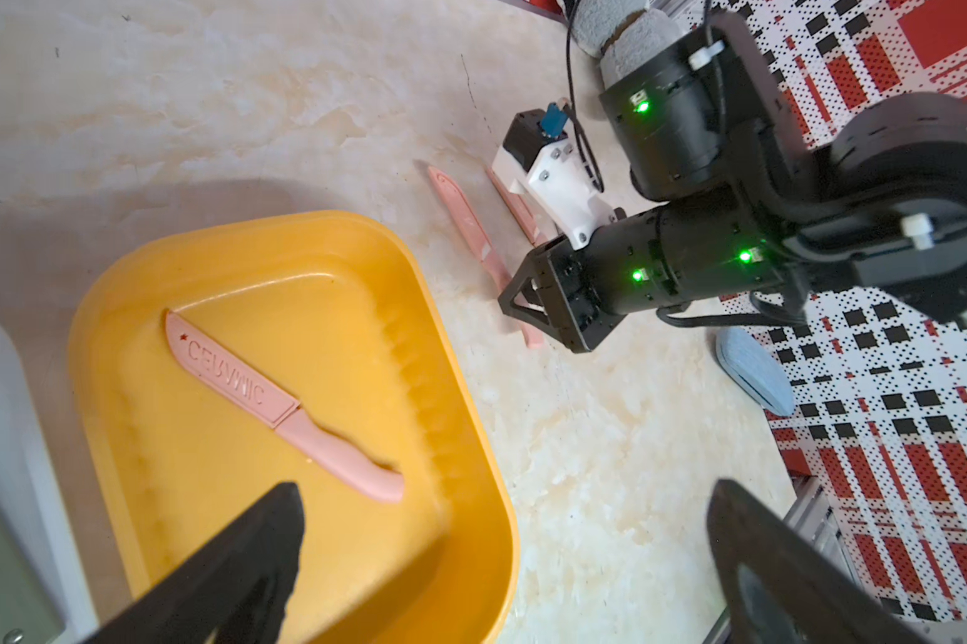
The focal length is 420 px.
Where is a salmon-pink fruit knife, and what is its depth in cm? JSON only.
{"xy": [202, 356], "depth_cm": 24.1}
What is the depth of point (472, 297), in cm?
36.9
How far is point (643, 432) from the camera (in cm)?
44.0
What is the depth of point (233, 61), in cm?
31.1
